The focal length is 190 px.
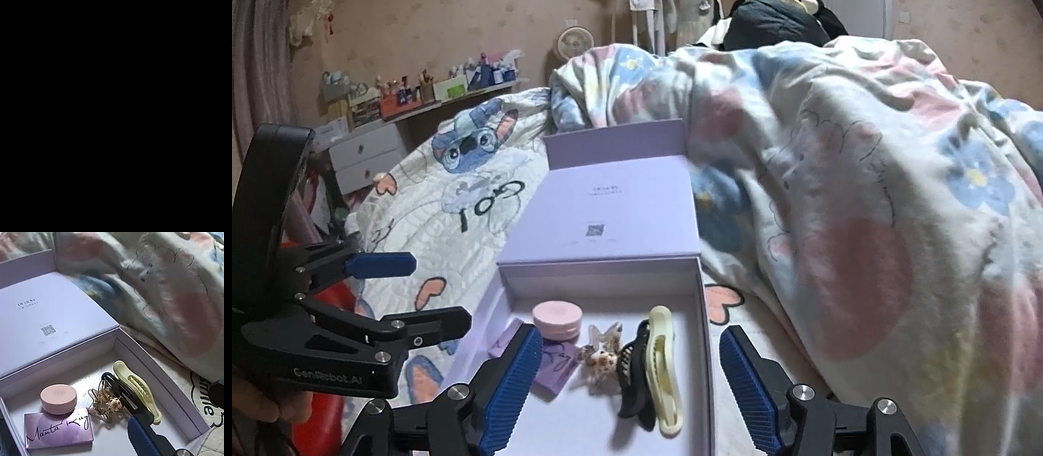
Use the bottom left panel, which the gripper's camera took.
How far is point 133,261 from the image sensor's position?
0.368 m

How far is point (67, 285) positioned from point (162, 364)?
0.249m

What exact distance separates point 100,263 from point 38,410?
12.33 inches

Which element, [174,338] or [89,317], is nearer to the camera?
[89,317]

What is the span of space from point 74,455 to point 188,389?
0.250 meters

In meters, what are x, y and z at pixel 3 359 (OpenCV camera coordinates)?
(-0.147, 0.021, 0.229)

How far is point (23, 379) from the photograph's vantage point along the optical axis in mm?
240

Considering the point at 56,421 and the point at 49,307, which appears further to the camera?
the point at 49,307

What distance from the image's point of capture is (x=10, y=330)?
10.51 inches

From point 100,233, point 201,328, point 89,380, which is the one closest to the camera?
point 89,380

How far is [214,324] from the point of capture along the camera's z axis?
1.050ft

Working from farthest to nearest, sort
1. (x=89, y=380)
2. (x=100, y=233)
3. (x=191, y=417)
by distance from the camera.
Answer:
(x=100, y=233), (x=89, y=380), (x=191, y=417)

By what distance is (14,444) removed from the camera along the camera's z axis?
0.207 m

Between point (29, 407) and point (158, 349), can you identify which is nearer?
point (29, 407)

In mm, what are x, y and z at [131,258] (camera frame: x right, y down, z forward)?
(49, -177, 371)

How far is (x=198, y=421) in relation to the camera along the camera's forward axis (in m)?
0.241

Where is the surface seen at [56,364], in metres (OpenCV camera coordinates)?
(-0.081, 0.031, 0.273)

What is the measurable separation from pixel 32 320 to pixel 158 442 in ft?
0.887

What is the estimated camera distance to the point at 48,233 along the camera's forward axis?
384 millimetres

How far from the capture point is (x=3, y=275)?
0.337 metres

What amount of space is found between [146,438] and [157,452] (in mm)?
13

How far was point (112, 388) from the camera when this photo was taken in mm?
266

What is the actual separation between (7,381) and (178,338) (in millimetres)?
305
